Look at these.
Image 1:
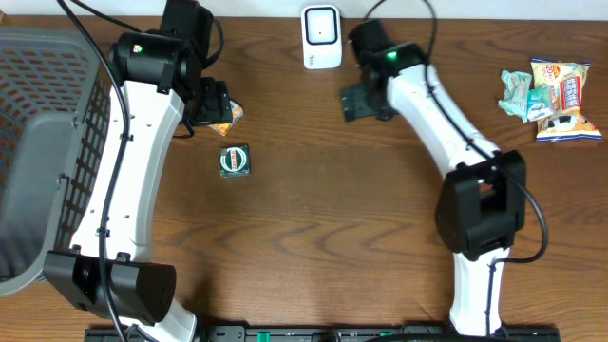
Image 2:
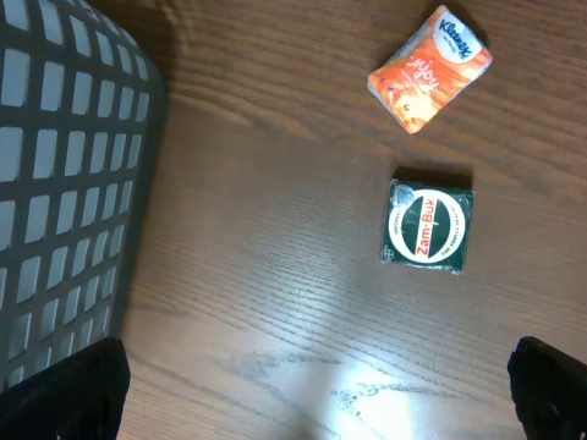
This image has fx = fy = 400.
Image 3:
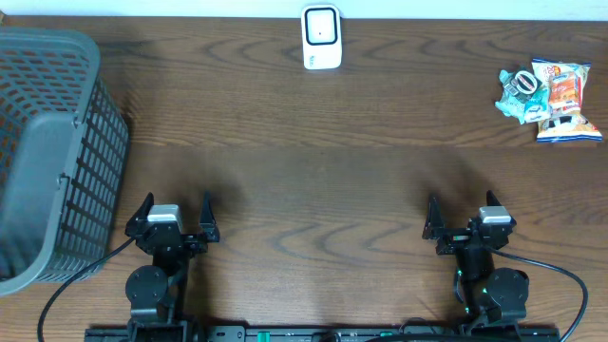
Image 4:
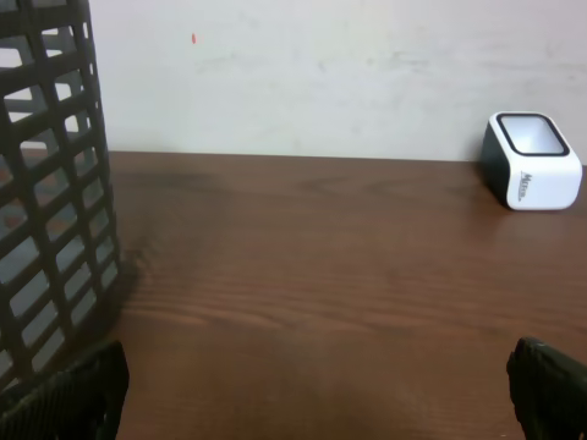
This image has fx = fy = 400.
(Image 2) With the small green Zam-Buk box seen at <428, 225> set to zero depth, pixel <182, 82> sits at 0.05 meters.
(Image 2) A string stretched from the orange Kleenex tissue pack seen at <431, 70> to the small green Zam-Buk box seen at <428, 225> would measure 0.11 meters.
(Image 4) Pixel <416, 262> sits 0.39 meters from the camera.
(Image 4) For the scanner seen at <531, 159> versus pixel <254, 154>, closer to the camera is the scanner seen at <531, 159>.
